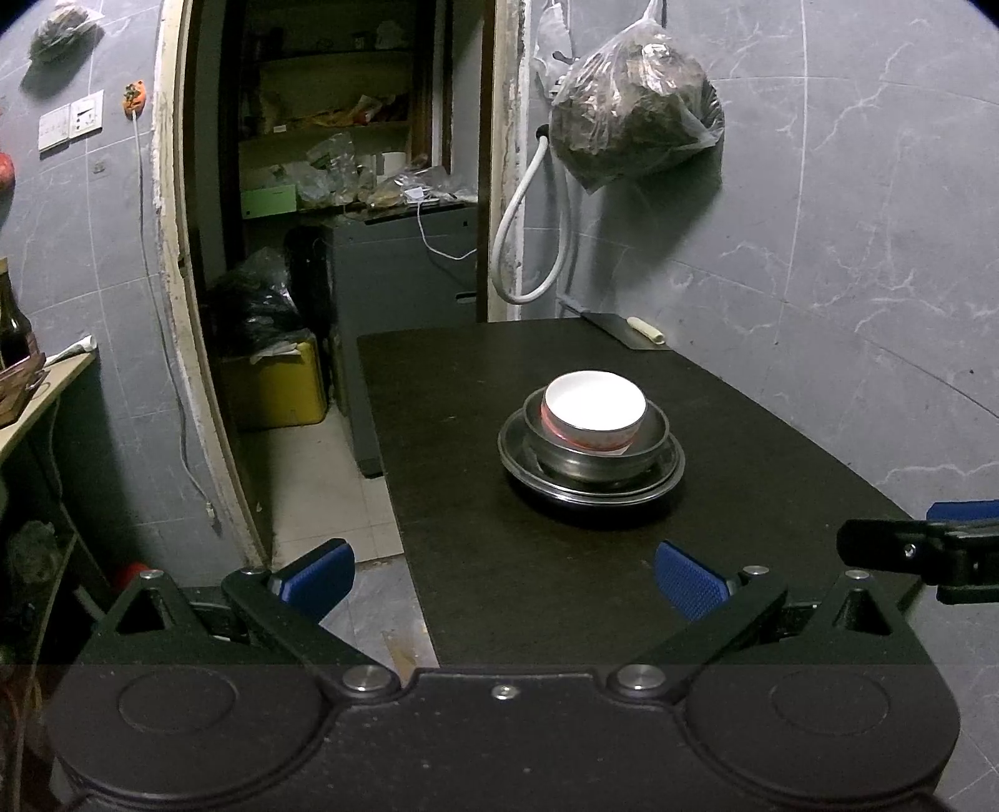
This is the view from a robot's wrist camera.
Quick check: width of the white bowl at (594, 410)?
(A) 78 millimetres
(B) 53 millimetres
(A) 78 millimetres
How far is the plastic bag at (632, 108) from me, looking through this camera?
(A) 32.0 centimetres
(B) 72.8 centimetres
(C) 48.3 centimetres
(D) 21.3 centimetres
(C) 48.3 centimetres
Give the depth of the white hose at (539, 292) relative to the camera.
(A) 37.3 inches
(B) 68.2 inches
(A) 37.3 inches
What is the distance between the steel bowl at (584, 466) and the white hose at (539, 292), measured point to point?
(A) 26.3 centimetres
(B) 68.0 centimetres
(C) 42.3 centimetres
(B) 68.0 centimetres
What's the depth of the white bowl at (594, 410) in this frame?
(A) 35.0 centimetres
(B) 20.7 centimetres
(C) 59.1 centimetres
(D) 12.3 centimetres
(A) 35.0 centimetres
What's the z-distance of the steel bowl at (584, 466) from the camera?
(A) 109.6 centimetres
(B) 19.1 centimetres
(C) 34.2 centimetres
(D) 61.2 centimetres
(C) 34.2 centimetres
